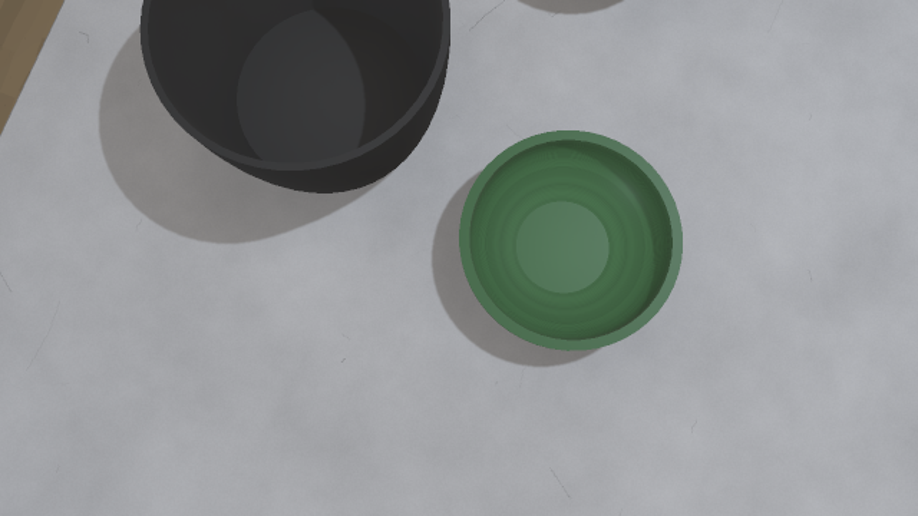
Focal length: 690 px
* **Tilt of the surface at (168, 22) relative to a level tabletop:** 87 degrees
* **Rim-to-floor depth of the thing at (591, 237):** 2.3 centimetres
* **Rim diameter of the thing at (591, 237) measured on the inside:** 8.5 centimetres
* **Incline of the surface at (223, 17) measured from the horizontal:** 80 degrees
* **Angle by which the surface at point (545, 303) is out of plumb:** 65 degrees
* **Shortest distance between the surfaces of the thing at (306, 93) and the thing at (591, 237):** 2.9 centimetres
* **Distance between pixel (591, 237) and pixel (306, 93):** 14.8 centimetres
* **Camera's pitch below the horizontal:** 82 degrees
